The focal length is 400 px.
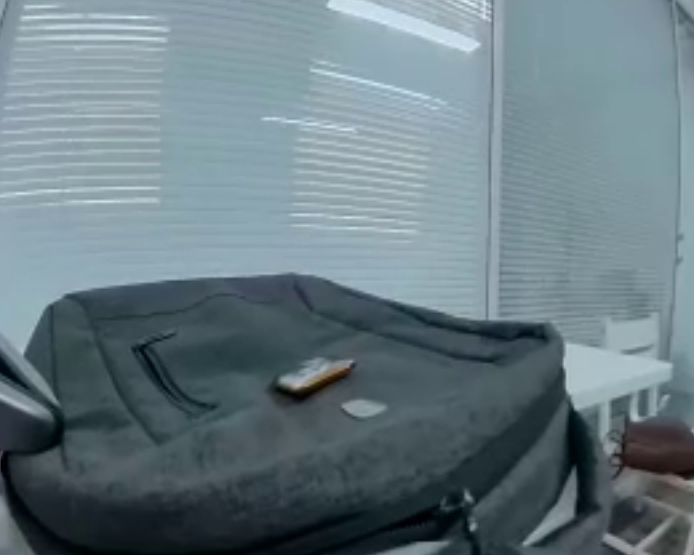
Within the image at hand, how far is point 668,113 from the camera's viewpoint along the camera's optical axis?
132.3 centimetres

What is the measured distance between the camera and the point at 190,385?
0.945 feet

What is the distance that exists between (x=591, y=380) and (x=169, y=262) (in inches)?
28.10

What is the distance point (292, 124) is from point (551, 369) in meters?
0.774

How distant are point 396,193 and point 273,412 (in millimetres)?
755

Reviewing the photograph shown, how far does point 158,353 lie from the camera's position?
32.8 centimetres

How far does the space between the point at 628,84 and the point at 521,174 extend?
73.3 centimetres

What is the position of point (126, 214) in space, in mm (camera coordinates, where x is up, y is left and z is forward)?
(116, 393, 733)

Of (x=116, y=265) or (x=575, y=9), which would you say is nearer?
(x=116, y=265)

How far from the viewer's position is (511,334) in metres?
0.270

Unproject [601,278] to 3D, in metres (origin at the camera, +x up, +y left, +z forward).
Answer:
(0.019, -0.845, 1.176)

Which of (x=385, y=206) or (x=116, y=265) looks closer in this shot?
(x=116, y=265)

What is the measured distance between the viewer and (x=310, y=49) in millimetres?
837

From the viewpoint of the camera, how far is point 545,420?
0.522ft

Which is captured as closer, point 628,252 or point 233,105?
point 233,105

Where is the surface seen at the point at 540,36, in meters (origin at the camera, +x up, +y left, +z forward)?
(0.755, -0.524, 1.053)

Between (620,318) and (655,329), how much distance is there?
16.1 cm

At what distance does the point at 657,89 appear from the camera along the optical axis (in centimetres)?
129.3

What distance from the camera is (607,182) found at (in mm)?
1175

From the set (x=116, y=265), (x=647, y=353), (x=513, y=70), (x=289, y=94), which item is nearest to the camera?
(x=116, y=265)

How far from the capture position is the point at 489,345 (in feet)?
0.909

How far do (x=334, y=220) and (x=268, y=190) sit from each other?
14.5 cm

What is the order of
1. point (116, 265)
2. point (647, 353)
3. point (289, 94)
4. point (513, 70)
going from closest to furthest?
1. point (116, 265)
2. point (289, 94)
3. point (513, 70)
4. point (647, 353)
